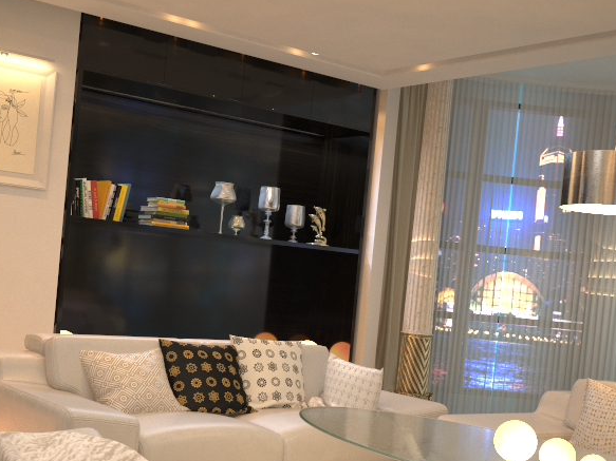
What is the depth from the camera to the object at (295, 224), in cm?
734.0
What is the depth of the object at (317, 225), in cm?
716.5
